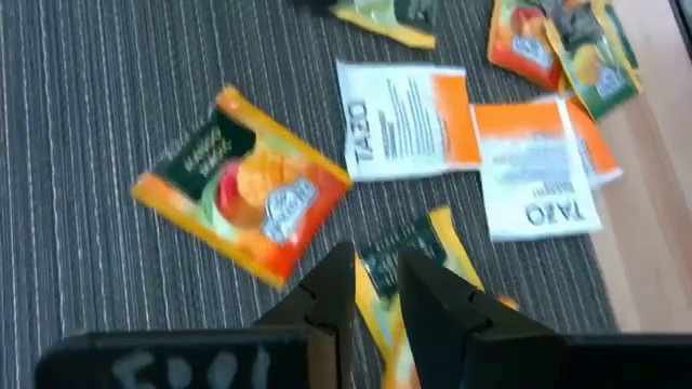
Looking from the camera, how much further away is pixel x=522, y=109 than pixel x=350, y=109?
(1) 0.015 metres
(2) 0.008 metres
(3) 0.029 metres
Answer:
3
Would you say pixel x=347, y=67 or pixel x=125, y=92 is farther from the camera?
(1) pixel x=347, y=67
(2) pixel x=125, y=92
Answer:
1
quick q: pixel x=76, y=106 farther from cam than pixel x=322, y=296?
(1) Yes
(2) No
Answer:
1
Compute the depth of pixel x=371, y=281 in camera coordinates.
(1) 0.085 metres
(2) 0.166 metres
Answer:
2
What's the straight distance from pixel x=125, y=92 over to pixel x=522, y=109?
(1) 0.217 metres
(2) 0.384 metres
(3) 0.122 metres
Answer:
1
